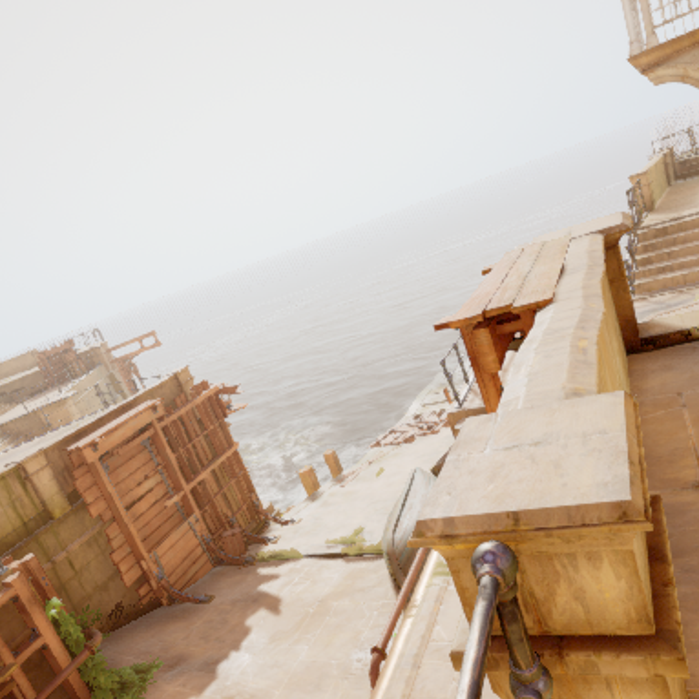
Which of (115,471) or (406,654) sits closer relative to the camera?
(406,654)

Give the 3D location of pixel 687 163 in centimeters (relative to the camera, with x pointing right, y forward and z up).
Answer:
(1320, 2325, 718)

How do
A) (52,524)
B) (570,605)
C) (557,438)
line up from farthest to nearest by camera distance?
(52,524), (557,438), (570,605)

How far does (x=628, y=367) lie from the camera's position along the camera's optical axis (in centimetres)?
492

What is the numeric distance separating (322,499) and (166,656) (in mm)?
8310

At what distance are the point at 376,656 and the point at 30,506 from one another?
812 centimetres

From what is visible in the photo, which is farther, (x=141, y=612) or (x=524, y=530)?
(x=141, y=612)

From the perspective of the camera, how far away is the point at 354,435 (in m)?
32.8

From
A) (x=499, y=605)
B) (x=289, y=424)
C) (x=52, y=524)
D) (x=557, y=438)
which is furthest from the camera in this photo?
(x=289, y=424)

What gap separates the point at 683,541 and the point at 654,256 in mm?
13845

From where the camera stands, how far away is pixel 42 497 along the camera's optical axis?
40.6 ft

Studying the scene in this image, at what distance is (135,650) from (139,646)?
137 mm

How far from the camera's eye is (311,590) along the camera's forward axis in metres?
12.8

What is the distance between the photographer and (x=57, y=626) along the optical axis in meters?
9.96

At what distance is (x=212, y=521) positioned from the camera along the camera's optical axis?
1644 cm

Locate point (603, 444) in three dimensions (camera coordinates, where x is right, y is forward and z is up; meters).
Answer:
(0.66, 1.50, -0.25)

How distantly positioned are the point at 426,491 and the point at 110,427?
24.9 ft

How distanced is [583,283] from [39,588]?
10.6 meters

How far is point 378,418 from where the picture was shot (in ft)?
113

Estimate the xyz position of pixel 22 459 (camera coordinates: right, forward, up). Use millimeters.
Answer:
(-6877, 12215, -2345)

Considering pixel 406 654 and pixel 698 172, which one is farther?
pixel 698 172

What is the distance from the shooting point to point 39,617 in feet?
31.3

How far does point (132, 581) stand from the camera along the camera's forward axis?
13604 millimetres
